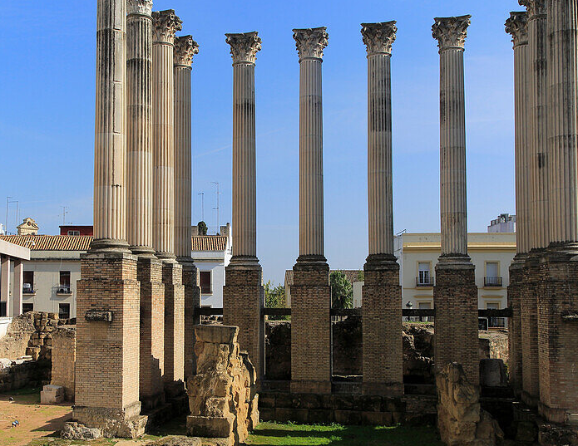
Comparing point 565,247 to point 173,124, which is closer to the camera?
point 565,247

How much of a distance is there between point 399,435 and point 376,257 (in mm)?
5851

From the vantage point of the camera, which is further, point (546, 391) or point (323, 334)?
point (323, 334)

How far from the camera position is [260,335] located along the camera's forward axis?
19.6m

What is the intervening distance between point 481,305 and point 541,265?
76.8ft

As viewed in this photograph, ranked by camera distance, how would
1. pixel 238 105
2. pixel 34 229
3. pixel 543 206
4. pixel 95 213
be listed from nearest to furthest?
1. pixel 95 213
2. pixel 543 206
3. pixel 238 105
4. pixel 34 229

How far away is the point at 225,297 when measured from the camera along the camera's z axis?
756 inches

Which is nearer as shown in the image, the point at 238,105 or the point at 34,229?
the point at 238,105

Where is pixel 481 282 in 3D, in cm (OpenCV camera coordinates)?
(1144, 364, 3844)

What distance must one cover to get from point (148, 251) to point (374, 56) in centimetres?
1032

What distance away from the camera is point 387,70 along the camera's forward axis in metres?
21.2

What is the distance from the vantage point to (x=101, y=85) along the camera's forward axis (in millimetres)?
14837

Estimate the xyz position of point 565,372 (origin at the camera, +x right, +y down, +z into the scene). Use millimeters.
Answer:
(6290, 3440, 14687)

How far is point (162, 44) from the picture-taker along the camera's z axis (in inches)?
774

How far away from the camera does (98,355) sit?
13.8 meters

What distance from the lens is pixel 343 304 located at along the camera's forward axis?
4627cm

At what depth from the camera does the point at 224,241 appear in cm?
4380

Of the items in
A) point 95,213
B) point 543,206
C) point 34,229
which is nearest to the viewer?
point 95,213

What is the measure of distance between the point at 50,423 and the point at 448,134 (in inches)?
605

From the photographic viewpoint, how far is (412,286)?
39.7 metres

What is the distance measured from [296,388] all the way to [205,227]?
3271cm

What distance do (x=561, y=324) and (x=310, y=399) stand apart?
708 cm

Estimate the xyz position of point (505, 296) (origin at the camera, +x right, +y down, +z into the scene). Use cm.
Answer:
(1301, 449, 3891)
